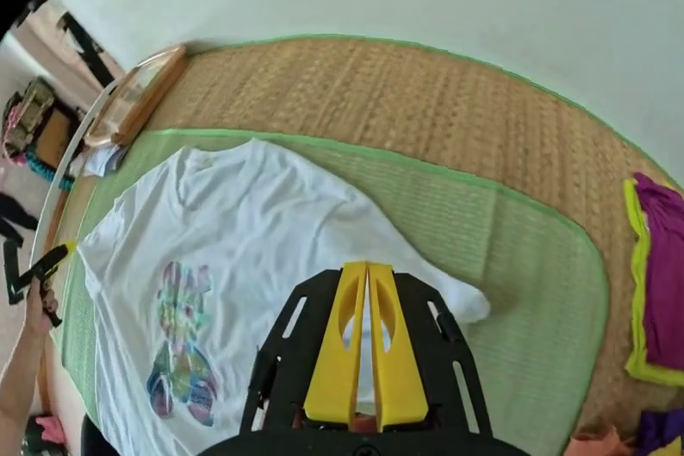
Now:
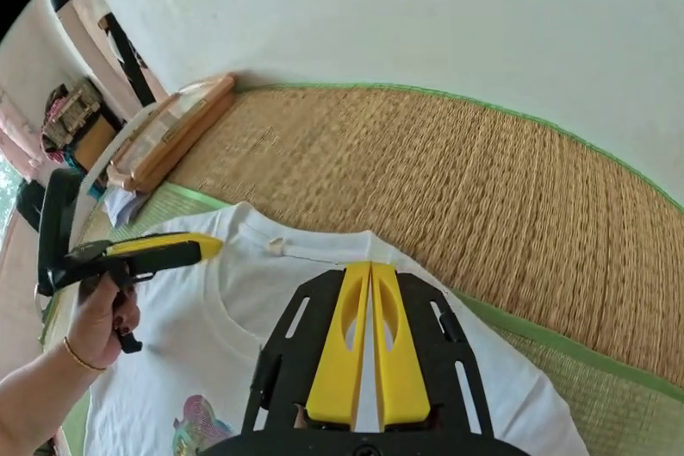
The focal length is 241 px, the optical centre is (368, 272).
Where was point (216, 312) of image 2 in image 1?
[192, 186]
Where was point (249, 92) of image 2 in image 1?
[198, 56]
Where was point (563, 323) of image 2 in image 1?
[396, 147]
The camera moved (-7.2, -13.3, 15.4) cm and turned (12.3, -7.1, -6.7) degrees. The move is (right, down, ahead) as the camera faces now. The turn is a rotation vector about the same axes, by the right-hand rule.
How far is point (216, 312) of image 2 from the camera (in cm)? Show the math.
In image 1: (192, 186)
Lens distortion: too large to triangulate
Depth by eye ≈ 21.4 cm
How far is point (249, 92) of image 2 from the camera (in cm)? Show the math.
In image 1: (198, 56)
Lens distortion: too large to triangulate
Depth by eye ≈ 40.2 cm
